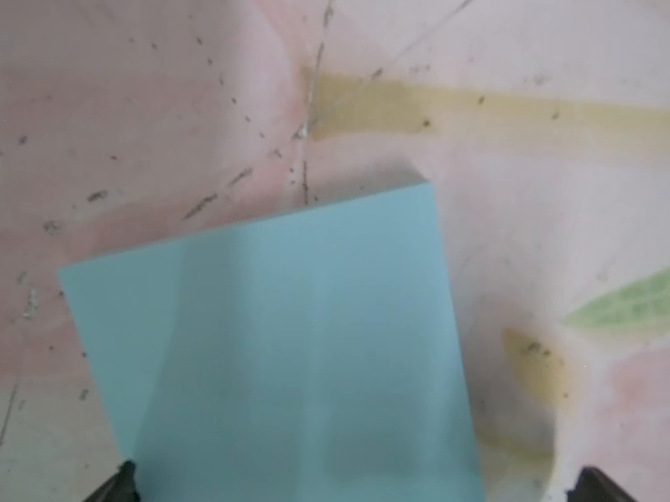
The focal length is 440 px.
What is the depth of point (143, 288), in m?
0.09
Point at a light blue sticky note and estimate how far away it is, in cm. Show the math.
Position in the image: (271, 344)
Edges: (116, 436), (461, 361)
Size in pixels = √((461 − 116)² + (436 − 361)²) = 353 px
Physical size ≈ 7.6 cm
Distance = focal length × physical size / size in pixels = 440 × 7.6 / 353 = 9.5 cm
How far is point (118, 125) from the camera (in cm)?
9.2
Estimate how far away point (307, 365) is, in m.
0.09
